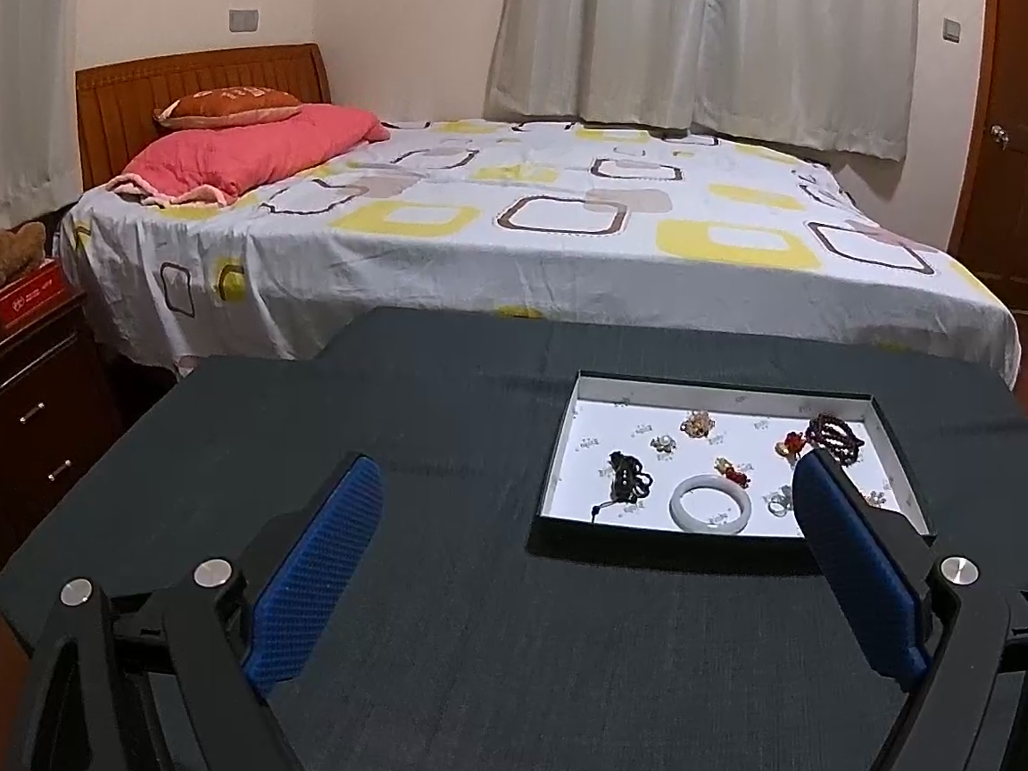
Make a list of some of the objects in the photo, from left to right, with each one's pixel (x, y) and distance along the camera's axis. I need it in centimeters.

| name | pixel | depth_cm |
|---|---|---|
| red pillow | [216, 166] | 106.6 |
| red pillow | [231, 106] | 119.7 |
| bed | [559, 220] | 95.5 |
| black cord bracelet | [631, 484] | 45.8 |
| white jewelry tray | [678, 433] | 53.6 |

